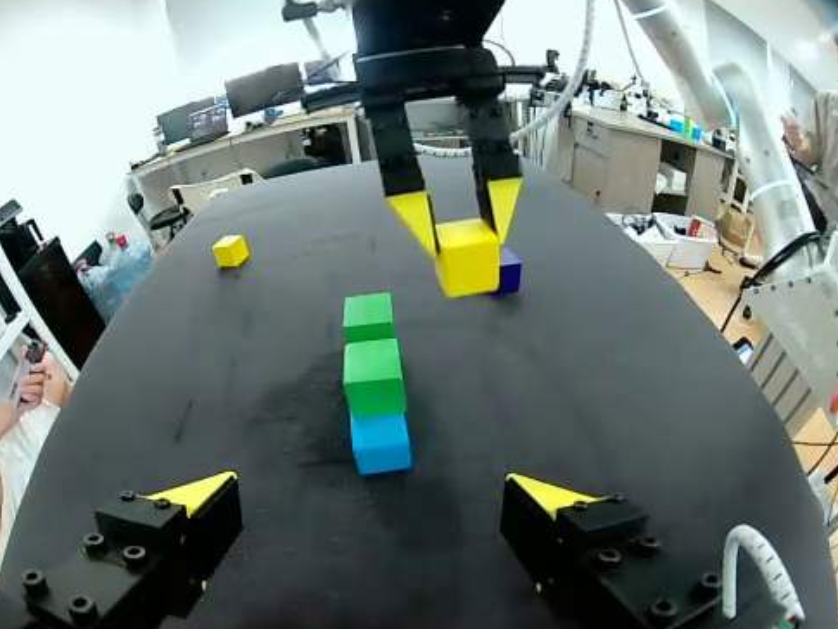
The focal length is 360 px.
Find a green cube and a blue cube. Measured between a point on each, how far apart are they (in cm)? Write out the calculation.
Green cube: at (374, 386), depth ≈ 18.5 cm
Blue cube: at (380, 441), depth ≈ 19.0 cm
Offset across the image ≈ 3.1 cm
Depth offset = 19.0 − 18.5 = 0.5 cm
Total distance = √(offset across the image² + depth offset²) = √(3.1² + 0.5²) = 3.1 cm
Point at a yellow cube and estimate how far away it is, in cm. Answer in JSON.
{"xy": [465, 261], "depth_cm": 18.0}
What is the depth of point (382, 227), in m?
0.448
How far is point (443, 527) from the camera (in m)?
0.176
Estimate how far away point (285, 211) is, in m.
0.546
